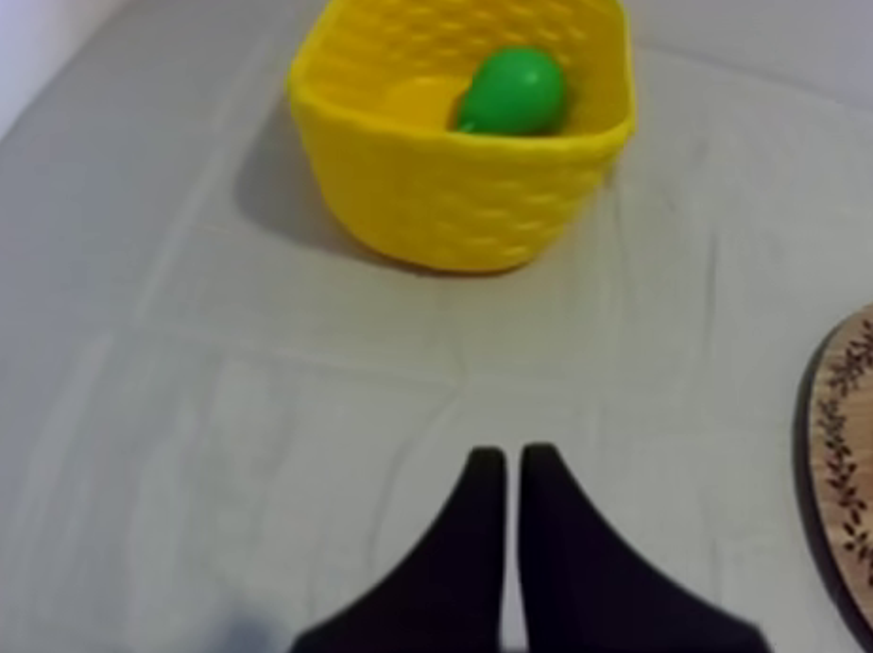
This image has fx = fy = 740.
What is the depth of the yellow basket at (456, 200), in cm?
39.9
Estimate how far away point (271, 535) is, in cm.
34.3
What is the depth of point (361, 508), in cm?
35.8
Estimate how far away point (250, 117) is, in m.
0.527
